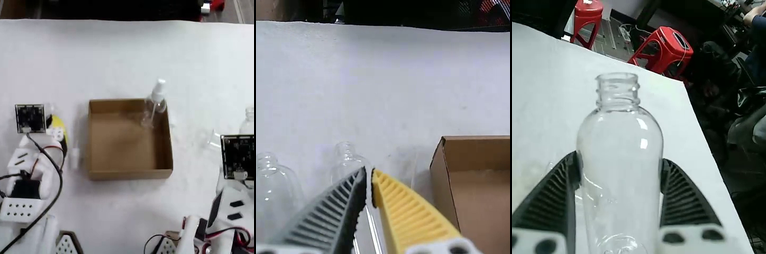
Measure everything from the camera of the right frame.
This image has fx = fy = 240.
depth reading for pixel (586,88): 17.7 in
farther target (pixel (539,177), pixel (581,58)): Pixel (581,58)
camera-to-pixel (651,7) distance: 77.0 in
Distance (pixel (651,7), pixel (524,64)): 70.8 in
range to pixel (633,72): 22.0 in
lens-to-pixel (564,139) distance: 14.6 in
